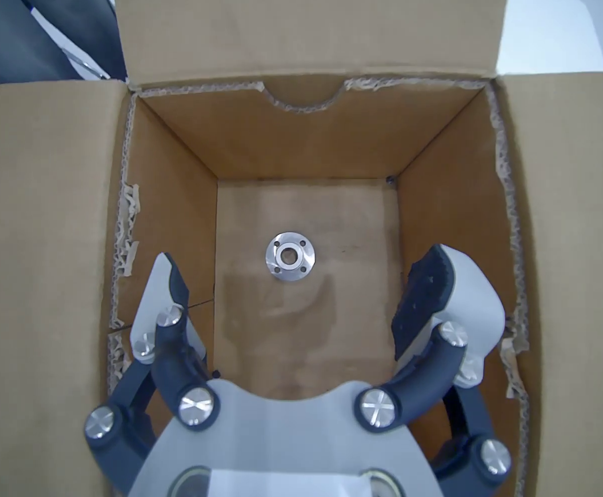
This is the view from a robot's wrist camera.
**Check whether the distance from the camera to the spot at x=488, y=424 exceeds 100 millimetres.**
No.

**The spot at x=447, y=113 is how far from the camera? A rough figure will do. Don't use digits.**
One hundred sixty-eight millimetres.

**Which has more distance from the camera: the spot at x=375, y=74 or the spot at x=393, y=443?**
The spot at x=375, y=74.

